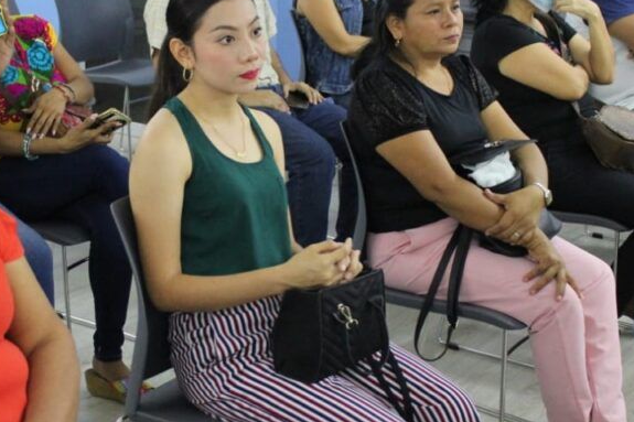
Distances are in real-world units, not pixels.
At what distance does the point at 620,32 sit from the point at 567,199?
40.4 inches

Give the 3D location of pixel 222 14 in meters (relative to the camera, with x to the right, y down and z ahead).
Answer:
(-0.20, -0.41, 2.35)

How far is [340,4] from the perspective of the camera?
4.40 m

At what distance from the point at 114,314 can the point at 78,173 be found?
0.39m

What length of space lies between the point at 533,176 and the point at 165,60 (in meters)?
1.04

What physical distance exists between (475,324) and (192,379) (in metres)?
1.83

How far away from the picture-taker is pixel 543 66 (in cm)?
333

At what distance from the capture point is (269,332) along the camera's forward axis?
7.24 feet

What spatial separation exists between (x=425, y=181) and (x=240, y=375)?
0.80 metres

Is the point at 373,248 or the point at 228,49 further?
the point at 373,248

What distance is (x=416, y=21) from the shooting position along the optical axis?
2.78 m

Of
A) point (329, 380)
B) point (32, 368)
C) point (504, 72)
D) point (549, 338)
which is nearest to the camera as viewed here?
point (32, 368)

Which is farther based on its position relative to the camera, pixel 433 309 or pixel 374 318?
pixel 433 309

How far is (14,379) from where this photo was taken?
1740 millimetres

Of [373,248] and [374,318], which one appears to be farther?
[373,248]

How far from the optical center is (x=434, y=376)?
2.24 meters

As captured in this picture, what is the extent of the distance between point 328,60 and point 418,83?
5.19 feet

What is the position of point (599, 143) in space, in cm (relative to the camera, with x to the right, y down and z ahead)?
(82, -20, 336)

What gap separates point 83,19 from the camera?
193 inches

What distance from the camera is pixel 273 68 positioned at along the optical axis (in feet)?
14.6

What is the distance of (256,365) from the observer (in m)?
2.16

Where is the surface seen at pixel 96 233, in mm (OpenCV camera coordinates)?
(-581, 58, 2950)

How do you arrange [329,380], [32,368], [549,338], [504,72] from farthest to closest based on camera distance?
1. [504,72]
2. [549,338]
3. [329,380]
4. [32,368]
